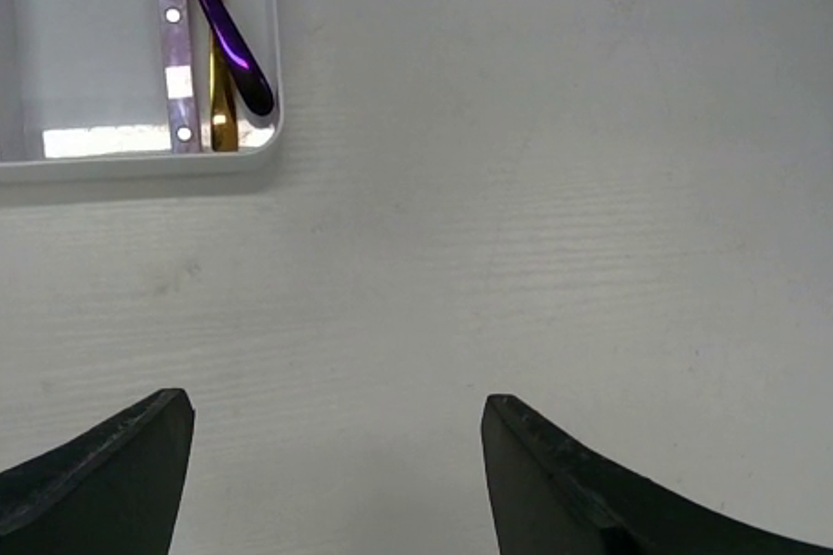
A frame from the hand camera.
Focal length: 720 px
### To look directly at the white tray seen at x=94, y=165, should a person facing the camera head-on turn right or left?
Right.

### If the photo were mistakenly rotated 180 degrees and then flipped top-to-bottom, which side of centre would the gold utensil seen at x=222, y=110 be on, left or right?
Right.

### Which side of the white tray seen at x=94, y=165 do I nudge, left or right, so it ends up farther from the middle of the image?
Right.

